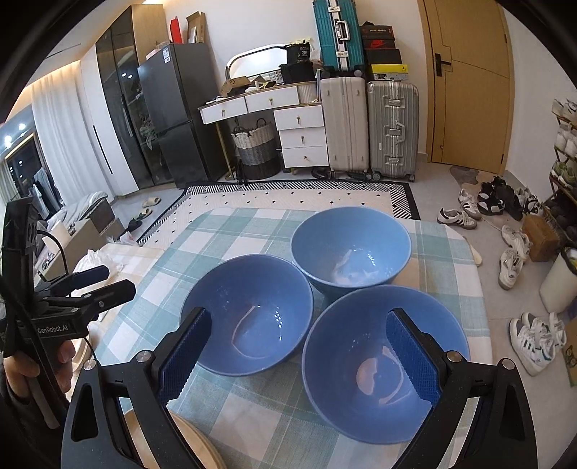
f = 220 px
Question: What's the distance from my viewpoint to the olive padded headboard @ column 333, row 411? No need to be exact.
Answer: Olive padded headboard not visible

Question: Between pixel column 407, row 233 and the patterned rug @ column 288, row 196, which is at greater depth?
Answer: The patterned rug @ column 288, row 196

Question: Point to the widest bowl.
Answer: column 249, row 310

